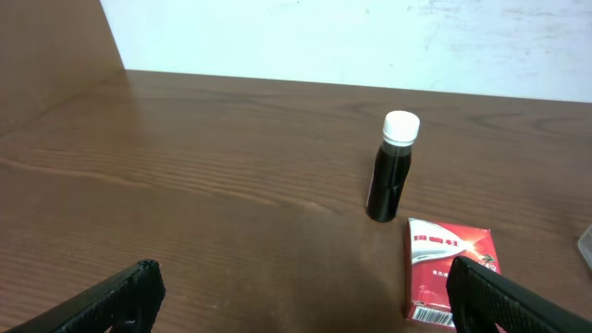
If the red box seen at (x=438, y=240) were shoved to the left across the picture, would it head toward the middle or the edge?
The middle.
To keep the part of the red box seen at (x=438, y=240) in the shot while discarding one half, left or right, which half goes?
Left.
